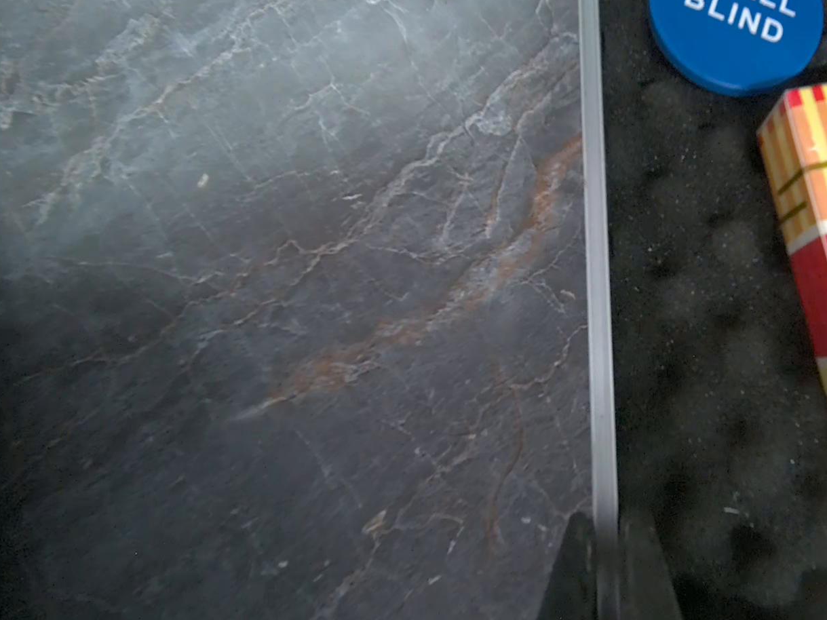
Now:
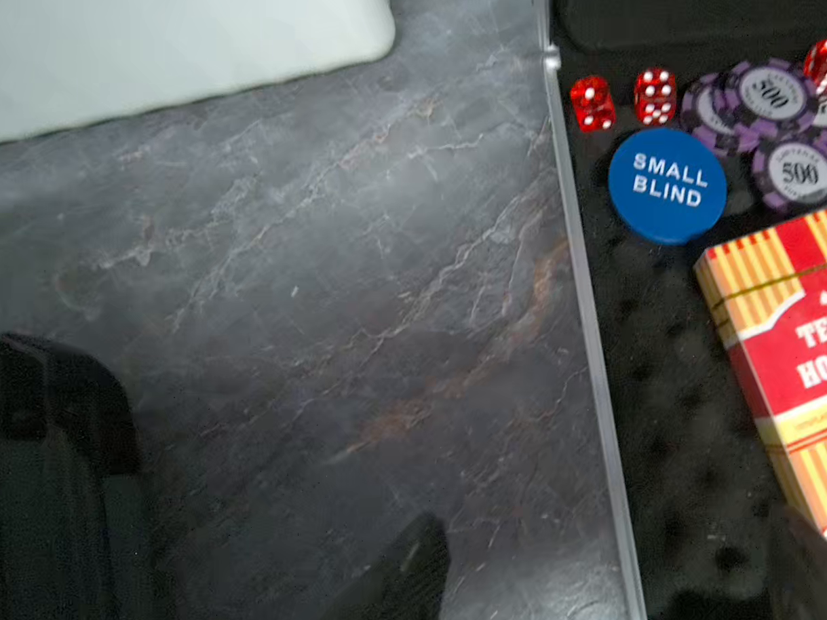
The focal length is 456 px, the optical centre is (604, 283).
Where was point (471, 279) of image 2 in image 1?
[446, 182]
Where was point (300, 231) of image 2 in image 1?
[214, 98]
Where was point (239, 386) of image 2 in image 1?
[124, 305]
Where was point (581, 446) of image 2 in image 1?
[583, 428]
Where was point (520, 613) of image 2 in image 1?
out of view
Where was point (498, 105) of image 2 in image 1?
out of view
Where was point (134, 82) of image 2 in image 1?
out of view
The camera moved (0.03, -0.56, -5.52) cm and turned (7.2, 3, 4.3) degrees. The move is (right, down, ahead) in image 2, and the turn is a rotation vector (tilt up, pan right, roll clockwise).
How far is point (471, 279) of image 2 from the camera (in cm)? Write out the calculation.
Same point in image 1: (446, 182)
Lens distortion: small
Corrected for the turn = (446, 182) rotated by (-7.2, -3, -4.3) degrees = (417, 252)
Parallax in x = 417 − 471 = -54 px
Pixels from centre = 417 − 604 = -187 px
Depth = (focal length × move right − pixels from centre × move ahead) ÷ parallax = (456 × 0.03 − (-187) × (-5.52)) ÷ (-54) = (13.68 − 1032.24) ÷ (-54) = -1018.56 ÷ (-54) = 18.9 cm
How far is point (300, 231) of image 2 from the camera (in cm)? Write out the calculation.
Same point in image 1: (214, 98)
Lens distortion: small, but non-square pixels can throw off triangulation
Depth by eye ≈ 19.0 cm
